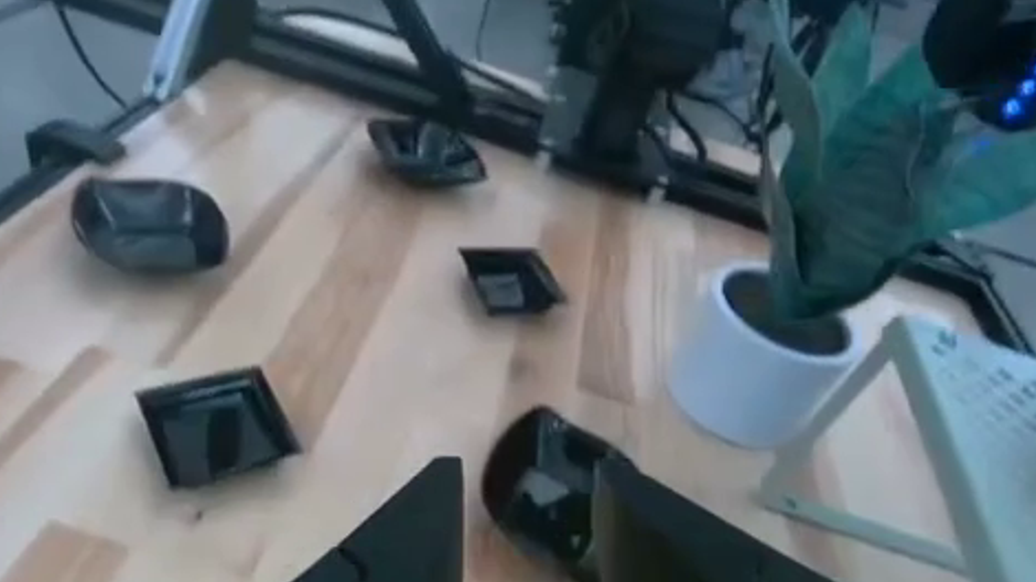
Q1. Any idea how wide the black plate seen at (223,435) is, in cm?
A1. 6.1 cm

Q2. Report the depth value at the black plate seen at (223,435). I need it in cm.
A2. 34.9 cm

